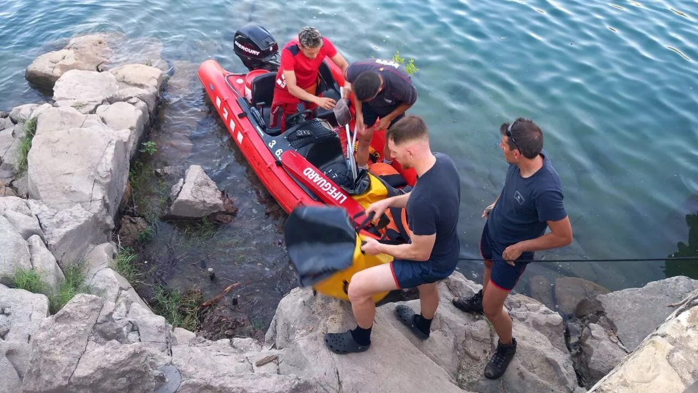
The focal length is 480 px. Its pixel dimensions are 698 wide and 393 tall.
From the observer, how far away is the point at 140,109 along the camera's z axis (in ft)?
22.8

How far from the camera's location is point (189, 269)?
5.16 meters

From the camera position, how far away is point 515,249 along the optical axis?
3.32m

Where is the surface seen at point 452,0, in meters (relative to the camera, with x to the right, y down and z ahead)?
(2.25, -4.26, 10.40)

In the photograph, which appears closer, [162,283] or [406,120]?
[406,120]

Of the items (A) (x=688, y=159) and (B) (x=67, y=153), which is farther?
(A) (x=688, y=159)

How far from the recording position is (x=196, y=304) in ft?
15.6

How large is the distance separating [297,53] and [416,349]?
3.46 m

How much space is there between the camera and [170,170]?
6496 mm

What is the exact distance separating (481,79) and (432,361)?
604 centimetres

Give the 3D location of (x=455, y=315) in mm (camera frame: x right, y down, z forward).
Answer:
(939, 1045, 4203)

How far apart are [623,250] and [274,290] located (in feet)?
14.0

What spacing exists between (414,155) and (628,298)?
3.08m

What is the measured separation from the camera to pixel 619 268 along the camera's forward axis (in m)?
5.64

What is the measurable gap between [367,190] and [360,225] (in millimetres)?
1456

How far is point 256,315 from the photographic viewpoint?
15.7ft

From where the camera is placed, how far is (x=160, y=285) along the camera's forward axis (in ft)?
16.0

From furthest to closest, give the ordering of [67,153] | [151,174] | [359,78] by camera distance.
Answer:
[151,174], [67,153], [359,78]

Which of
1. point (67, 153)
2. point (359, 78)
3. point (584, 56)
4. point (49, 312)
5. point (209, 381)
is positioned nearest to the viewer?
point (209, 381)

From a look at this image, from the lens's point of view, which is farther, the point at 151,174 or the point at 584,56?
the point at 584,56

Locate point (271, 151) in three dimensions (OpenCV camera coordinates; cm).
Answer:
(-96, -56, 591)

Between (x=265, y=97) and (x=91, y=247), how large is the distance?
2.96m

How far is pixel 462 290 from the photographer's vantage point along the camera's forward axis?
4.55 meters
